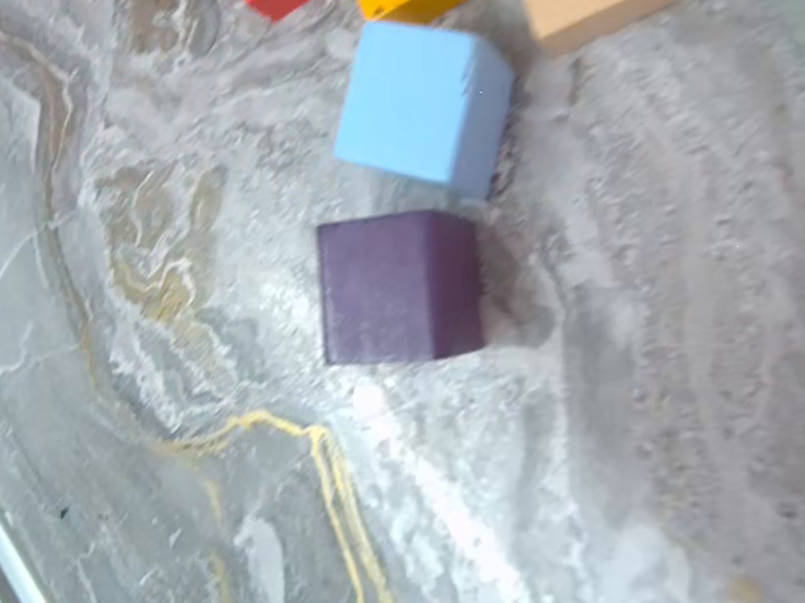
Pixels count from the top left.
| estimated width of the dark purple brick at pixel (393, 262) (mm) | 37 |
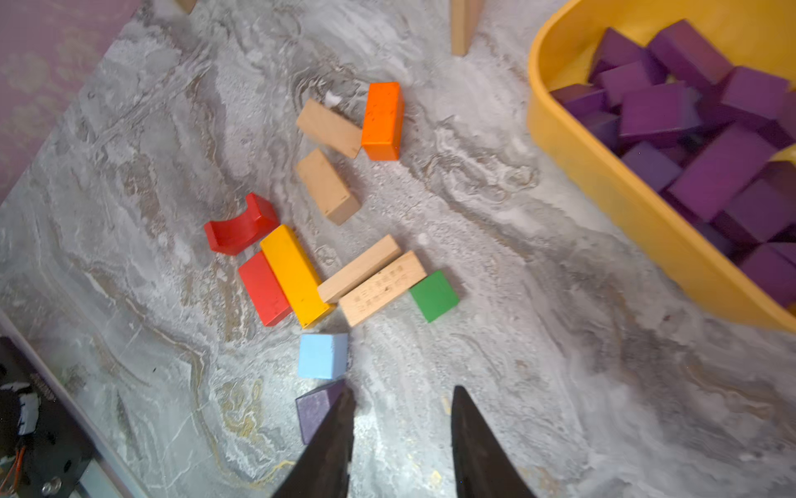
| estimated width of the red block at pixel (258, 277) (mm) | 29 |
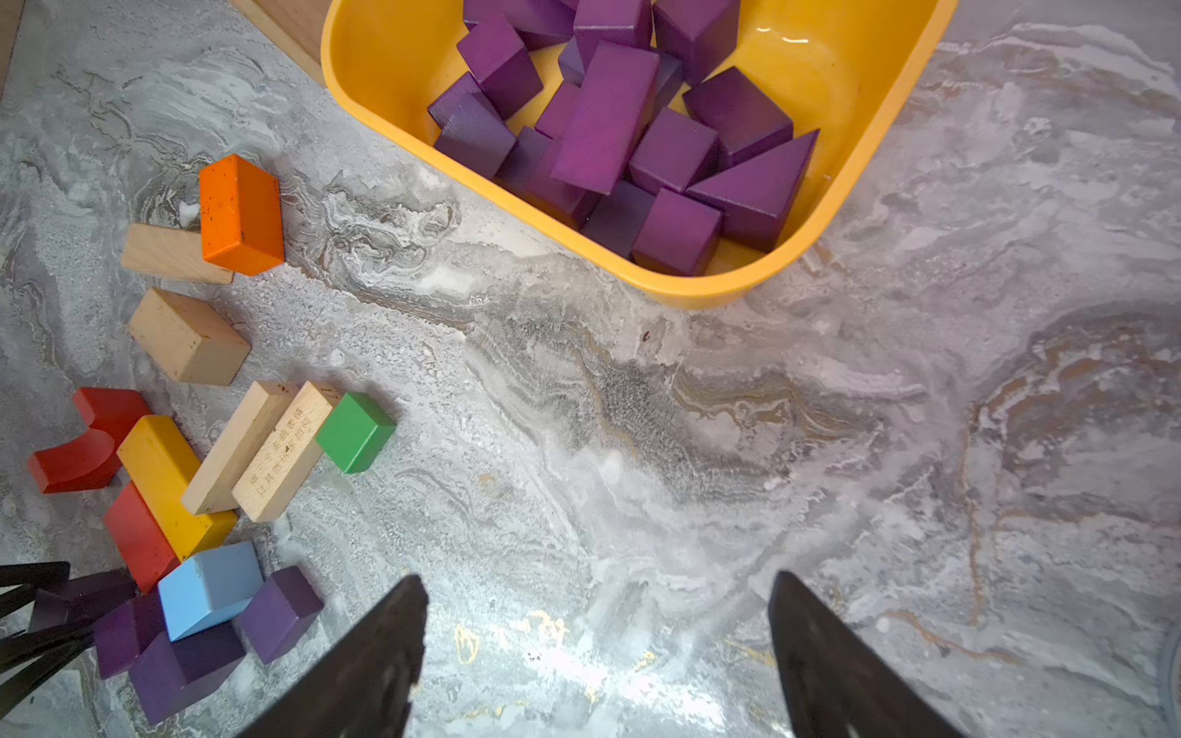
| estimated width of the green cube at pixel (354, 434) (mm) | 33 |
